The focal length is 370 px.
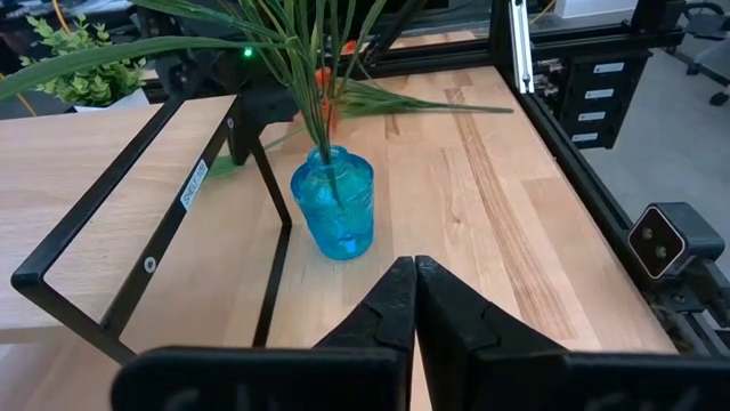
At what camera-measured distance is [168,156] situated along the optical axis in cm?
23.2

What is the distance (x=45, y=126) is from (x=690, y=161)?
2.200m

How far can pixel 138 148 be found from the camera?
0.568 feet

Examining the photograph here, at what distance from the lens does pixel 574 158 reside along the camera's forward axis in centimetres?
41.7

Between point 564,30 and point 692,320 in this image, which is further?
point 564,30

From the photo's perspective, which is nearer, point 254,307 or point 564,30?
point 254,307

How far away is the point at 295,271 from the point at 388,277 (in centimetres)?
27.1

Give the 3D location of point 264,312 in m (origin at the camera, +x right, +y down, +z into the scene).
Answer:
(-0.089, 0.088, 0.315)

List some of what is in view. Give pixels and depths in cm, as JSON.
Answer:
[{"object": "blue vase", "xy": [335, 207], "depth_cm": 30.0}]

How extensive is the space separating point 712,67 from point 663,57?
288 mm

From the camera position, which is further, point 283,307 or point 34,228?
point 283,307

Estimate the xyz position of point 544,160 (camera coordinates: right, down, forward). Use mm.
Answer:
(203, -56, 424)

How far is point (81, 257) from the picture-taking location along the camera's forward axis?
17.3 cm

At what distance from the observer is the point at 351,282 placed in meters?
0.328

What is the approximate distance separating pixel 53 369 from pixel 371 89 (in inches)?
18.98

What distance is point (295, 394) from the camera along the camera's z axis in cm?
3.6

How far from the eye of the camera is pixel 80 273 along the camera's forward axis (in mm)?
165

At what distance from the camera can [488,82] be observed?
0.582m
